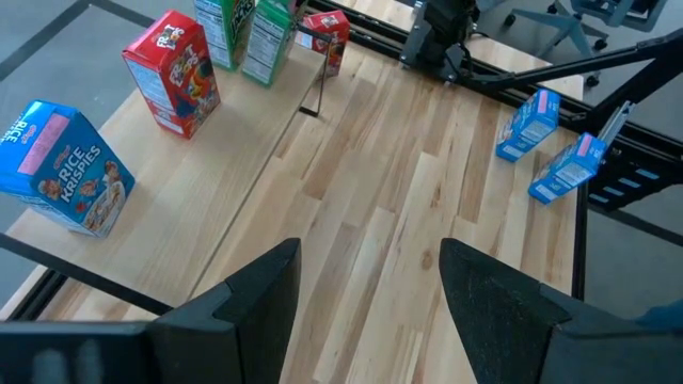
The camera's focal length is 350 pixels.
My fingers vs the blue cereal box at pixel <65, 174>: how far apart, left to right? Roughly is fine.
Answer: Left 24 cm.
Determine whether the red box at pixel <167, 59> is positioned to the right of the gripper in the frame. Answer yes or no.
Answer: No.
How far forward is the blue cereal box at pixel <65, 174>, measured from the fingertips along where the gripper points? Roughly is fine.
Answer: 18 cm.
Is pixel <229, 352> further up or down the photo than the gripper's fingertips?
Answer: Down.
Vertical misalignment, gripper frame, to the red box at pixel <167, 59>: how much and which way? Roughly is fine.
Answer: Up 7 cm.
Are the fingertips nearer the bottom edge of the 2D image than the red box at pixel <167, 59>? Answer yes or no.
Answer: Yes.
